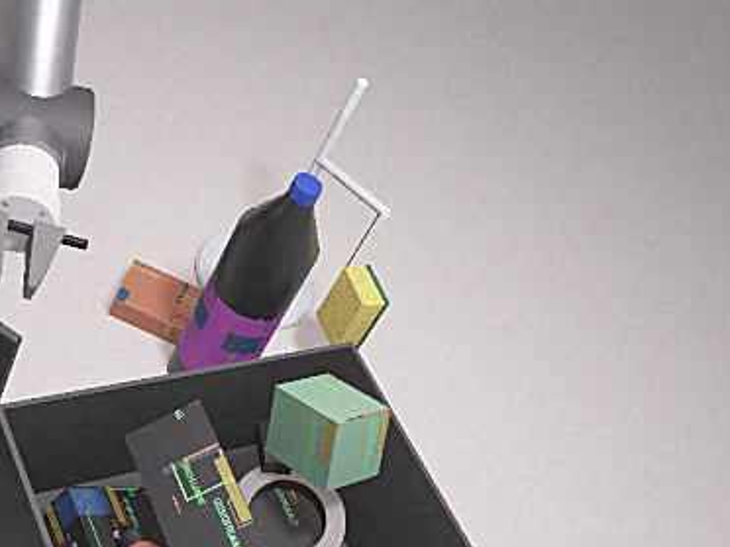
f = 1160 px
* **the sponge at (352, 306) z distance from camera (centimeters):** 125
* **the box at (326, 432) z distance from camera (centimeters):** 105
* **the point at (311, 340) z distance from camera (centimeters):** 141
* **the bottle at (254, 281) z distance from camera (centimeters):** 113
